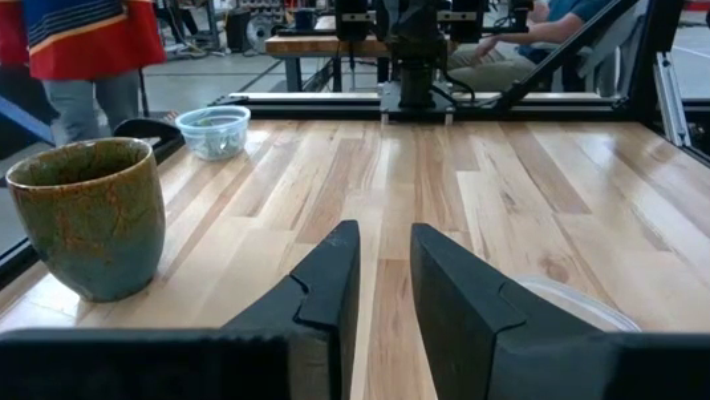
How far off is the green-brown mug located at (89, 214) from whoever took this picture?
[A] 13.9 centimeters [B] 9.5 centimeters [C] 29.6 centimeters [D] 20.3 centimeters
C

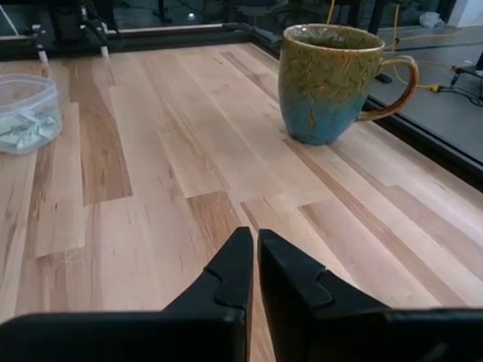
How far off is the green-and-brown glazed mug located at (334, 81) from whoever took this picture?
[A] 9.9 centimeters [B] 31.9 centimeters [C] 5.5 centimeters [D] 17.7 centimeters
B

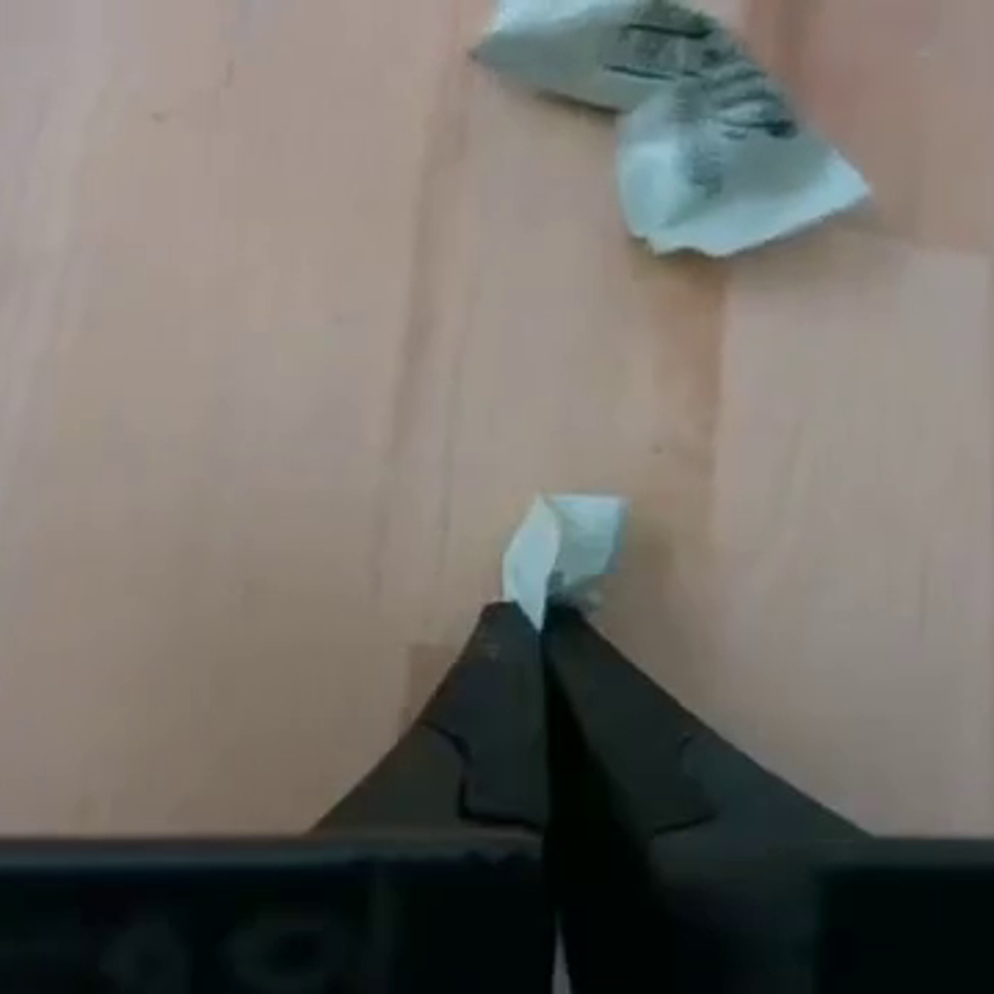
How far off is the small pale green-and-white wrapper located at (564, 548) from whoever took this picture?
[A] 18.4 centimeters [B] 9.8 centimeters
B

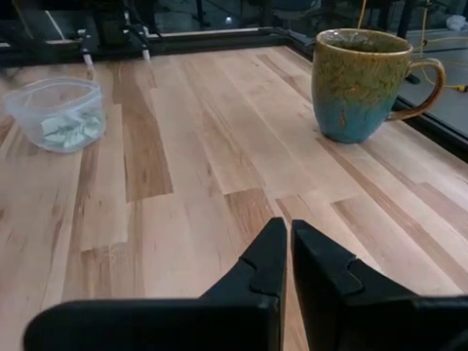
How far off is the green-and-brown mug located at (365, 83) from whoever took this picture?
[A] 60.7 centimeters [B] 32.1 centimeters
B

